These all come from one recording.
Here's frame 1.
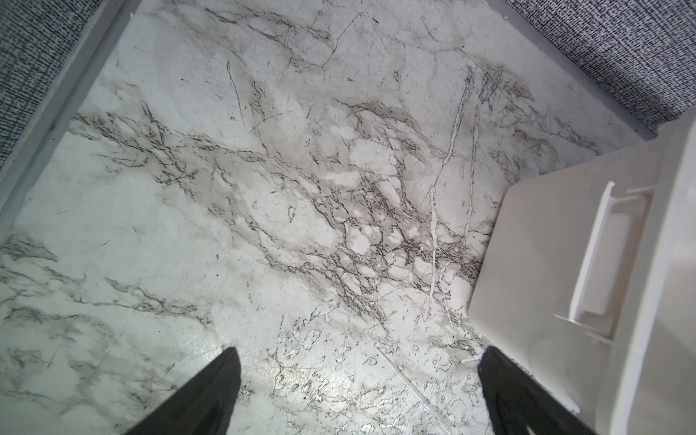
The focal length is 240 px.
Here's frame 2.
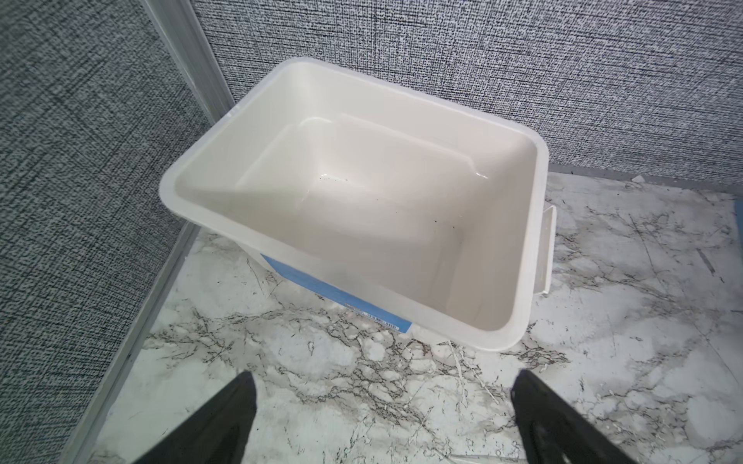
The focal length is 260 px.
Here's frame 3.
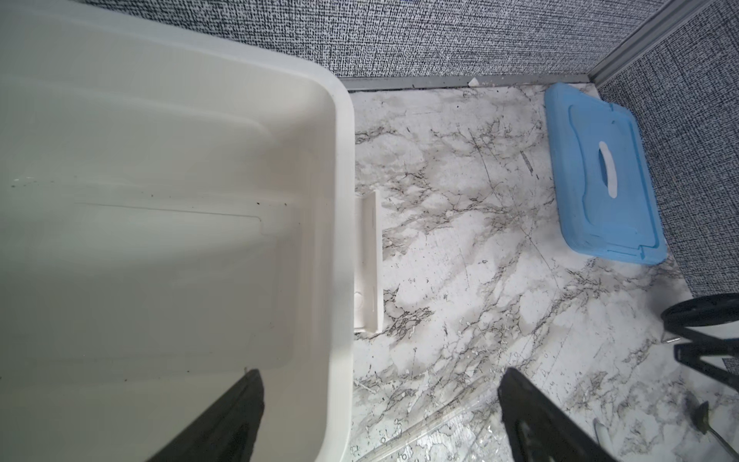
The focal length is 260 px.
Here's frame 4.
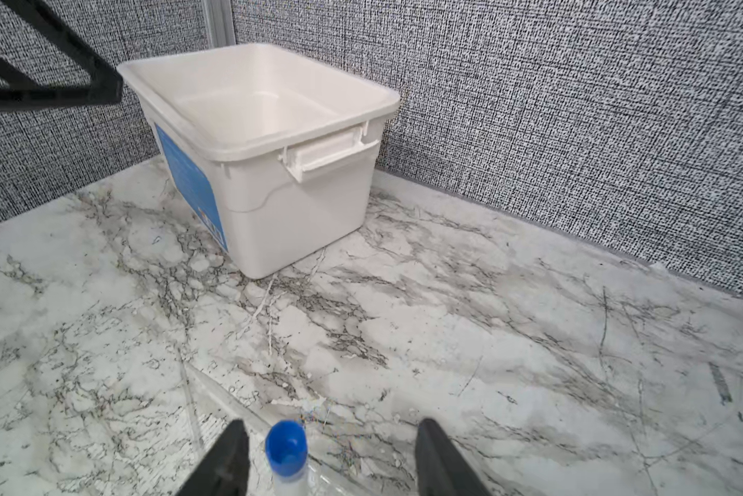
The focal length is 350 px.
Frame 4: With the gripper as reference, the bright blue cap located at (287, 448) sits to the left.
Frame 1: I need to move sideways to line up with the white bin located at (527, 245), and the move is 18.1 cm right.
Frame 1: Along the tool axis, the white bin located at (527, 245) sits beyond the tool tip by 15.6 cm.
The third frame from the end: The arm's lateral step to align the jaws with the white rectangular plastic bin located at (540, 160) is 16.5 cm right.
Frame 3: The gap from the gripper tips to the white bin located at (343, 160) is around 12.2 cm.
